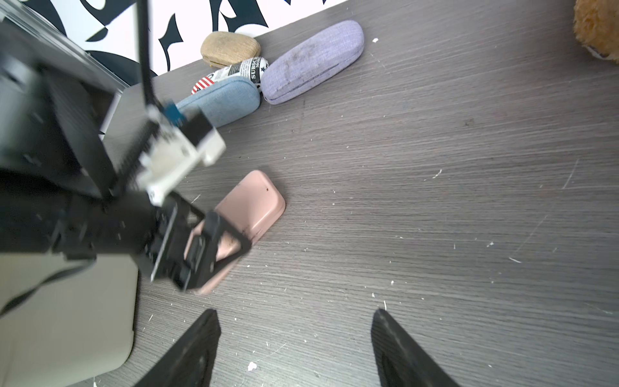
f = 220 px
How much farther forward along the tool axis is the lilac case near (321,57) than the fingertips (cm)? 27.9 centimeters
does the blue case near (229,100) fall within 10 centimeters of gripper tips no
Up-down offset from the TCP line to the lilac case near (321,57), per the wrist camera (cm)? up: 11.3 centimeters
How far must I translate sideways so my jaws align with the lilac case near (321,57) (cm)? right: 2.9 centimeters
